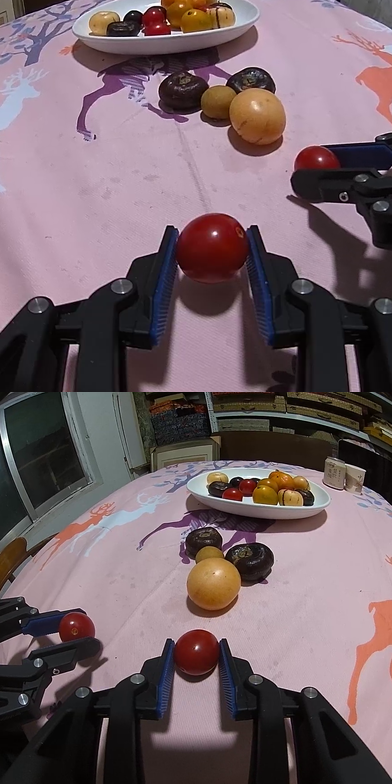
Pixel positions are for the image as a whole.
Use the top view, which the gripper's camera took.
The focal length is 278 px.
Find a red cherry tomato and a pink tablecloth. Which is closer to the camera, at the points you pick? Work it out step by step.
Red cherry tomato: at (212, 247), depth ~ 10.1 cm
Pink tablecloth: at (33, 208), depth ~ 15.8 cm
Comparison: 10.1 < 15.8
Closer: red cherry tomato
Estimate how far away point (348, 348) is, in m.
0.100
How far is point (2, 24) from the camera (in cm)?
93.2
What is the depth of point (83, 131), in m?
0.213
